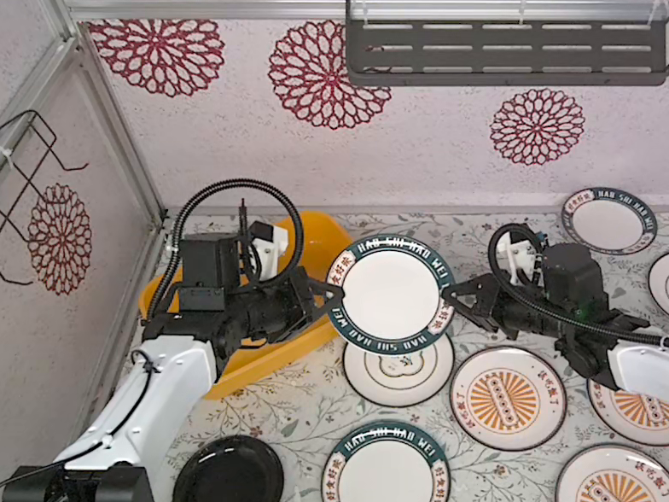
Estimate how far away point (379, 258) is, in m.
0.888
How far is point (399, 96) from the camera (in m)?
1.112
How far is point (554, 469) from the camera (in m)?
0.908
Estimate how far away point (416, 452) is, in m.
0.919
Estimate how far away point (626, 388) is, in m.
0.674
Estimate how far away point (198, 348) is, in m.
0.598
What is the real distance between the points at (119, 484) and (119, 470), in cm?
1.4
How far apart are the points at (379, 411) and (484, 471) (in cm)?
18.2
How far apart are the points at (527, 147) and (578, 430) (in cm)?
53.4
